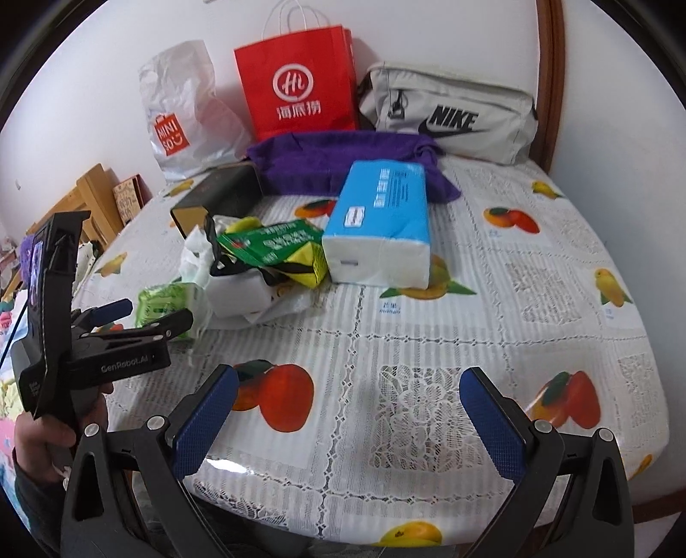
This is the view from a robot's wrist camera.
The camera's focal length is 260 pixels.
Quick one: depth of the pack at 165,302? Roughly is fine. In this image, the depth of the pack at 165,302 is roughly 21cm.
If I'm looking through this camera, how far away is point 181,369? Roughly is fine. The distance between the lens and point 181,369 is 20cm.
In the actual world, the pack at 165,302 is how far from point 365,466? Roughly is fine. The pack at 165,302 and point 365,466 are 22cm apart.
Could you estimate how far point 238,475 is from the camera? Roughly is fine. The z-distance from the camera to point 238,475 is 14cm.
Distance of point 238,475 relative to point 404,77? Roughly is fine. Straight-line distance, point 404,77 to point 238,475: 60cm.
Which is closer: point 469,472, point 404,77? Of point 469,472 and point 404,77, the lower depth value goes to point 469,472.
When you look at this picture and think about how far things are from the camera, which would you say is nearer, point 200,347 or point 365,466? Between point 200,347 and point 365,466, the lens is nearest to point 365,466.
